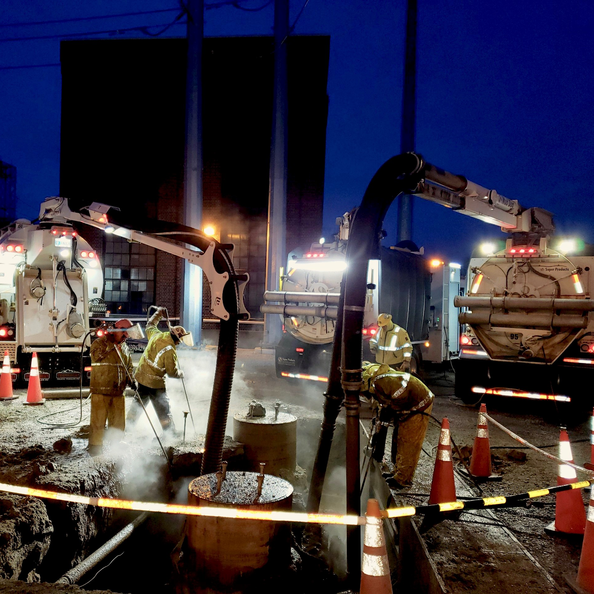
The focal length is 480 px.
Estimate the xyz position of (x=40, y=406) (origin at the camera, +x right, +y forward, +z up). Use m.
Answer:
(-4.53, 8.47, -1.93)

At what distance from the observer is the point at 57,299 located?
31.2ft

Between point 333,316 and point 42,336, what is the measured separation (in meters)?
5.76

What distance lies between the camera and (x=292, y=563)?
13.8ft

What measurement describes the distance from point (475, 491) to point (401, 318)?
560 centimetres

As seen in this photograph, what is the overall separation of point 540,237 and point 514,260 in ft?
1.93

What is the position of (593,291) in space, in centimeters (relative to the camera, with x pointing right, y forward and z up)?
(504, 815, 10)

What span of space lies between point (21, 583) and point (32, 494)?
0.55 m

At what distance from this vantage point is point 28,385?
8.85 m

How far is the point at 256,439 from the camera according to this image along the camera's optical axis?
6.23 meters

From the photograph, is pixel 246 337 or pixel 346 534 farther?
pixel 246 337

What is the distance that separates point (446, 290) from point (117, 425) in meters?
9.12

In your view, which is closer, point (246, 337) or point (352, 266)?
point (352, 266)

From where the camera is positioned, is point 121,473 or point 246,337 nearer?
point 121,473

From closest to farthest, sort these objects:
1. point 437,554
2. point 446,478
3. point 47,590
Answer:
point 47,590, point 437,554, point 446,478

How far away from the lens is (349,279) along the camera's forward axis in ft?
12.9

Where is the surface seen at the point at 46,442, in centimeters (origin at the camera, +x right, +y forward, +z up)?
(-333, 638, -194)

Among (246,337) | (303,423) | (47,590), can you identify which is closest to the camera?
(47,590)

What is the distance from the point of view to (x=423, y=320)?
39.0 ft

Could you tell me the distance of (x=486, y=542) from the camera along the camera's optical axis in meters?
4.00

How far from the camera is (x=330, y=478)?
23.0ft

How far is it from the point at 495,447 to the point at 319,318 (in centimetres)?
416

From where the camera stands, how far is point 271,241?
16.7 meters
